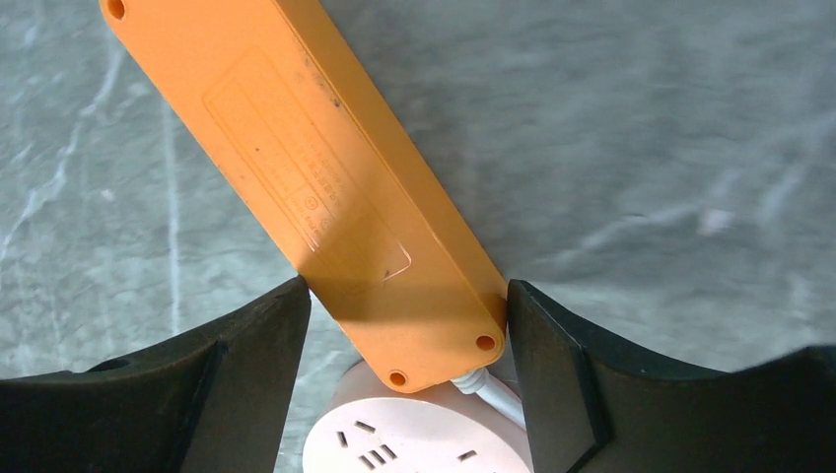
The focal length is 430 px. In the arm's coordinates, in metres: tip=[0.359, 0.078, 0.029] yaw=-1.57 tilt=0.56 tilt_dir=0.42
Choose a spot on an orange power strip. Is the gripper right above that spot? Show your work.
Orange power strip: at (250, 64)
Spot straight below the gripper: (409, 288)
Error right in the picture ≈ -0.038 m
Error up in the picture ≈ 0.072 m
Picture right, in the arm's axes = (cos(yaw), sin(yaw)) = (cos(-1.57), sin(-1.57)) = (0.001, -1.000)
Picture up, in the arm's axes = (-sin(yaw), cos(yaw)) = (1.000, 0.001)
Move = error right × picture right + error up × picture up = -0.038 × (0.001, -1.000) + 0.072 × (1.000, 0.001) = (0.072, 0.038) m
Target = tip + move = (0.359, 0.078) + (0.072, 0.038) = (0.431, 0.116) m
Distance to move = √(0.072² + 0.038²) = 0.081 m
Lined up (within 0.02 m)? 0.081 ≥ 0.02, so no
